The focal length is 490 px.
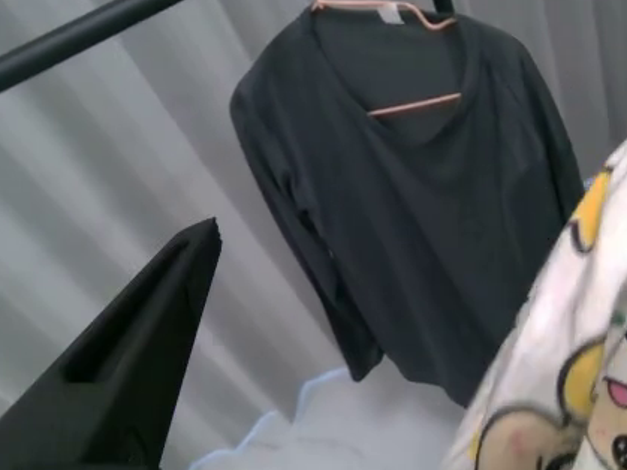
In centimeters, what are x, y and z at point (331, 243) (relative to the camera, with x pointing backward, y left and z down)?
(-76.2, -3.0, 1.3)

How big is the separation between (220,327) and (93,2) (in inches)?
31.22

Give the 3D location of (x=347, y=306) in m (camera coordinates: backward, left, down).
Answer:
(-0.873, -0.064, 0.128)

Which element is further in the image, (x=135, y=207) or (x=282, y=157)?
(x=135, y=207)

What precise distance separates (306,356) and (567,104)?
3.870 ft

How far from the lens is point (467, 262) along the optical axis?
2.166ft

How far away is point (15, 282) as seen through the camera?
1116 mm

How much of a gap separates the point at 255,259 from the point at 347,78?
78.4 cm

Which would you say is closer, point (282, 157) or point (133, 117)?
point (282, 157)

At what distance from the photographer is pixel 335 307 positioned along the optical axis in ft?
2.839

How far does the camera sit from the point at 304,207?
735 mm

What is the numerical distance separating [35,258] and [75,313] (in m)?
0.160

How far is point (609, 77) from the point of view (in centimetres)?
158.3

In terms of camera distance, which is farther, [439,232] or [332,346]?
[332,346]

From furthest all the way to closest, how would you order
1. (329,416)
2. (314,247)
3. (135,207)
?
(329,416) → (135,207) → (314,247)

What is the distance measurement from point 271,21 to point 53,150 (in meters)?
0.533

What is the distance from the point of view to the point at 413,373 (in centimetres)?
91.4

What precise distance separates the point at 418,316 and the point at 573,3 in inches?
48.35

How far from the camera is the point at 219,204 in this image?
3.980ft

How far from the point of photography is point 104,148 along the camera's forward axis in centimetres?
108.8

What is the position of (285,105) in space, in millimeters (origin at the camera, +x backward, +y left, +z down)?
(-610, 33, -159)

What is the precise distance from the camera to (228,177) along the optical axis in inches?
46.73

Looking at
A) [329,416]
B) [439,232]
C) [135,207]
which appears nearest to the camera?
[439,232]
